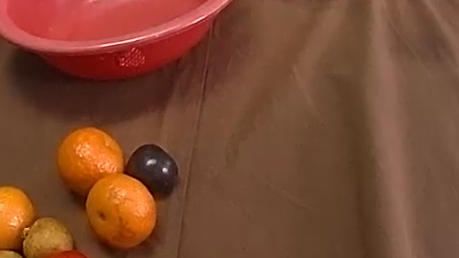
Q1. Could you tell me whether the tangerine at <123, 212> would fit into a gap 3 inches wide?
A1. yes

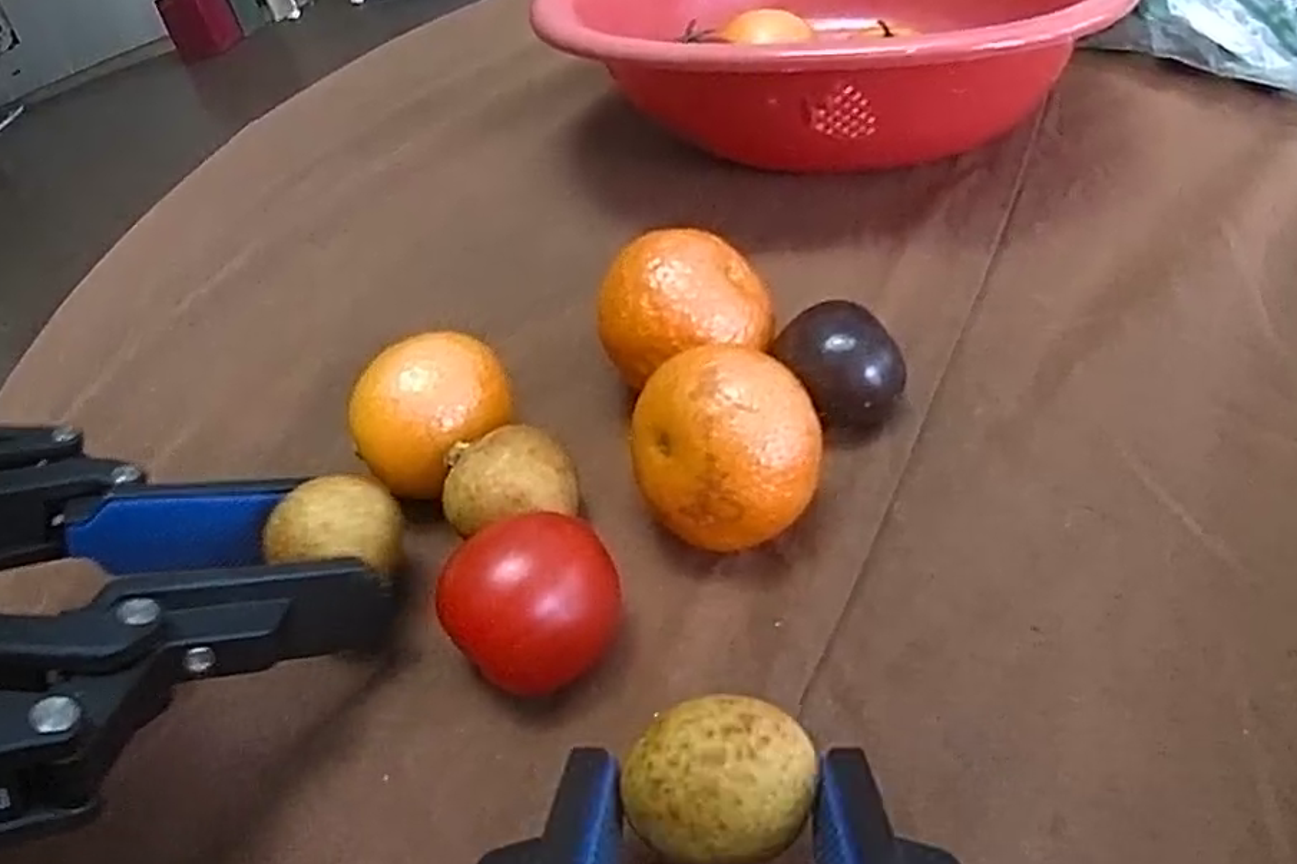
Q2. Could you tell me whether the tomato at <532, 596> would fit into a gap 2.9 inches wide?
A2. yes

